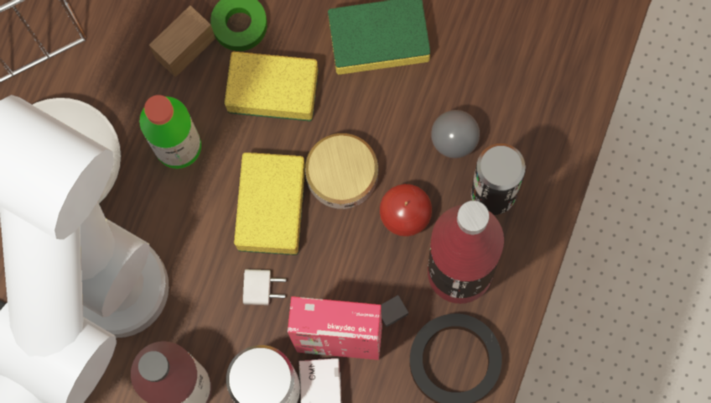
1. What distance is there between the can at (341, 170) and the bottle at (464, 252)?
(A) 0.6 meters
(B) 1.2 meters
(C) 2.7 meters
(D) 0.3 meters
D
2. What distance is there between the sponge at (272, 86) and the spot at (172, 317)?
(A) 0.3 meters
(B) 0.5 meters
(C) 0.8 meters
A
3. What distance is there between the spot at (425, 205) and the spot at (20, 259)?
(A) 0.5 meters
(B) 0.4 meters
A
4. What distance is there between the spot at (480, 197) and the spot at (167, 315)?
(A) 0.4 meters
(B) 0.1 meters
(C) 0.2 meters
A
